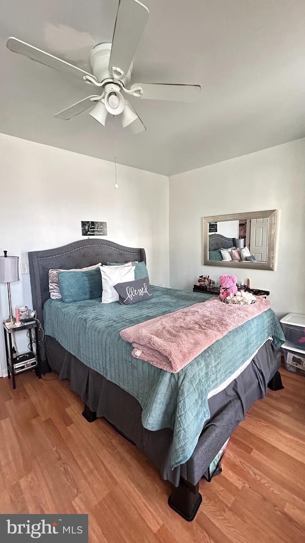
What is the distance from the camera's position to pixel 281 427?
69.9 inches

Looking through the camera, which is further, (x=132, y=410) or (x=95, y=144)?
(x=95, y=144)

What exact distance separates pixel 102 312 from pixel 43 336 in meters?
0.94

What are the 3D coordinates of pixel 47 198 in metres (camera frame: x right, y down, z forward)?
(-1.26, -0.88, 2.75)

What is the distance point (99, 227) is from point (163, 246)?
1379 millimetres

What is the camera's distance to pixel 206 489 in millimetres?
1344

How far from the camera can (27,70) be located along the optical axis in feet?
4.94

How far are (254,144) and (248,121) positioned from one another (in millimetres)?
599

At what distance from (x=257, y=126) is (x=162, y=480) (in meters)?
3.10

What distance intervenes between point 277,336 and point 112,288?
1.68m

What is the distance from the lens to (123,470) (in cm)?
145

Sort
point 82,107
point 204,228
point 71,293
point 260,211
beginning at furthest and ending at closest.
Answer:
1. point 204,228
2. point 260,211
3. point 71,293
4. point 82,107

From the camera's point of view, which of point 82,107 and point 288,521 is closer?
point 288,521

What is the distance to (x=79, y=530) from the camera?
1.15m

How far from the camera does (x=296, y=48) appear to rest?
1.41 metres

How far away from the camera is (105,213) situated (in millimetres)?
3326

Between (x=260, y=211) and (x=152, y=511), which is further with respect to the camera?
(x=260, y=211)

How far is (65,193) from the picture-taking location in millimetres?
2900

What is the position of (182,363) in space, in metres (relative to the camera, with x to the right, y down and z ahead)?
(0.15, 0.48, 1.19)

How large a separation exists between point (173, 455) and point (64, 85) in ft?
7.91

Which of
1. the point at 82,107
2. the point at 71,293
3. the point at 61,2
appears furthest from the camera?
the point at 71,293

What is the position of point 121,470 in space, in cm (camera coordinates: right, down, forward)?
(-20, 125, 145)

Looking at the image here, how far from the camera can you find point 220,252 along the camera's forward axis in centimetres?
352
